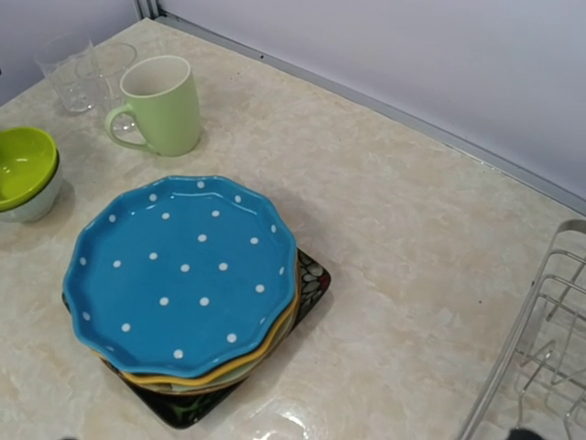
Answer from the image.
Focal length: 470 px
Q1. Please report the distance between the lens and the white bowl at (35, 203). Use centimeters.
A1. 46.7 cm

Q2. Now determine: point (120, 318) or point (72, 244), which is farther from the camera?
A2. Point (72, 244)

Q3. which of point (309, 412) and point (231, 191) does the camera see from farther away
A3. Point (231, 191)

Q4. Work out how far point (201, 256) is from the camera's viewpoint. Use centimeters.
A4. 40.2 cm

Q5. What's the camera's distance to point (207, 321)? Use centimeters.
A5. 36.4 cm

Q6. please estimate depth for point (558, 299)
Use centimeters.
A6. 40.8 cm

